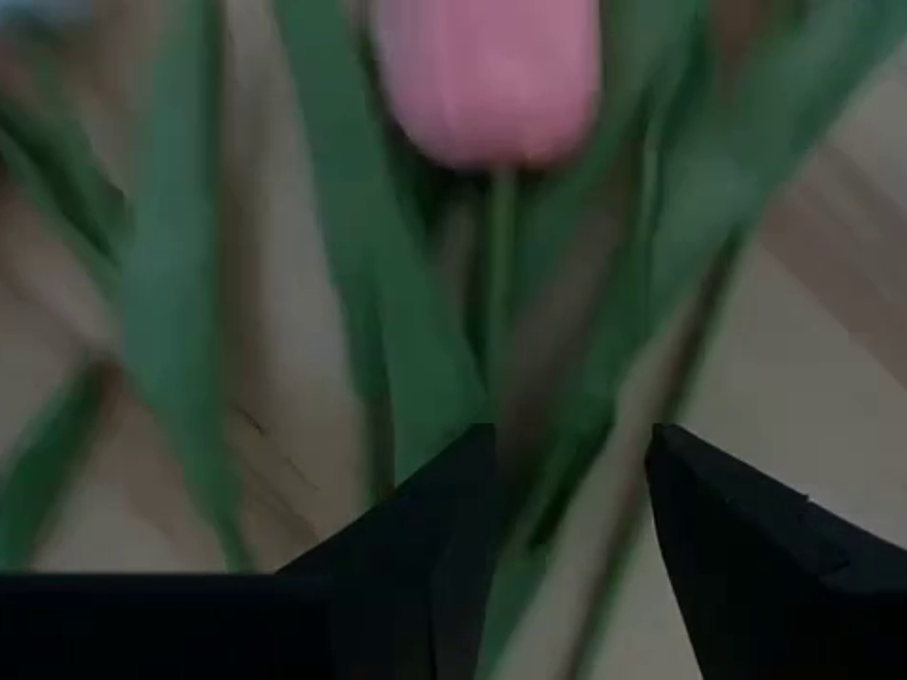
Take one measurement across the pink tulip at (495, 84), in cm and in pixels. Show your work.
True span ≈ 3.6 cm
Edge pixels: (384, 84), (599, 84)
Apparent span = 599 - 384 = 215 px
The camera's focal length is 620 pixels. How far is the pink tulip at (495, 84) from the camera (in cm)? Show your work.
Distance = focal length · true span / apparent span = 620 · 3.6 / 215 = 10.4 cm
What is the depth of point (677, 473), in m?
0.089
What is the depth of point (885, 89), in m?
0.132
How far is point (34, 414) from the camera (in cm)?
12.7
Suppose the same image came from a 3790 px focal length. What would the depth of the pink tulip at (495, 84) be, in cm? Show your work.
Distance = focal length · true span / apparent span = 3790 · 3.6 / 215 = 63.5 cm
